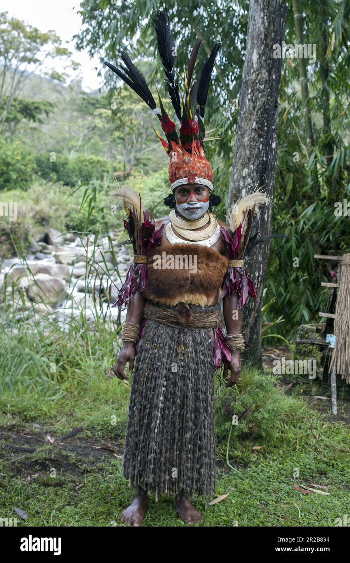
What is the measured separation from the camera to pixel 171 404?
238 cm

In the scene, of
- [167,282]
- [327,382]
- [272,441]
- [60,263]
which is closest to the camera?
[167,282]

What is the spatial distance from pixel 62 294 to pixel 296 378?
487cm

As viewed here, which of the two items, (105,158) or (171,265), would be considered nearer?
(171,265)

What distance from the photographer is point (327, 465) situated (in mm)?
3201

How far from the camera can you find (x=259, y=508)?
2.68m

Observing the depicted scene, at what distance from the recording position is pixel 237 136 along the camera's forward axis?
12.3ft

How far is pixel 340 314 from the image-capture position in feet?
12.7

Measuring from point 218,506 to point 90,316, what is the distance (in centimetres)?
258

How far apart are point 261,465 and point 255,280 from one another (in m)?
1.36

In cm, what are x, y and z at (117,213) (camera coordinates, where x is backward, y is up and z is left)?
(-1107, 155, 130)

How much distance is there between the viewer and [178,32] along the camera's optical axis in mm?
4887

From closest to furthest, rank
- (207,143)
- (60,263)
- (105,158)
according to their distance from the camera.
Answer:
1. (207,143)
2. (60,263)
3. (105,158)

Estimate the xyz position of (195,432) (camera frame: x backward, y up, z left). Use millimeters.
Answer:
(-2404, -747, -103)

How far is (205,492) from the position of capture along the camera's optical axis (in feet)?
8.03

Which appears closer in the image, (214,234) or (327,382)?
(214,234)

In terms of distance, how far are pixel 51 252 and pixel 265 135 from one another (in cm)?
878

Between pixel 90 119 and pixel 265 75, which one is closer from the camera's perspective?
pixel 265 75

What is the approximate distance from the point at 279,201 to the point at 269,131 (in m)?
1.62

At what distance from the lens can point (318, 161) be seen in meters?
4.82

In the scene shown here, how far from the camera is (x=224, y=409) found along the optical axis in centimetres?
330

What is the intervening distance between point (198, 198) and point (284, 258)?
2.84m

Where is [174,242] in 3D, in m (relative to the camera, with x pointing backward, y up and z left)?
(-2.42, 0.20, 0.00)
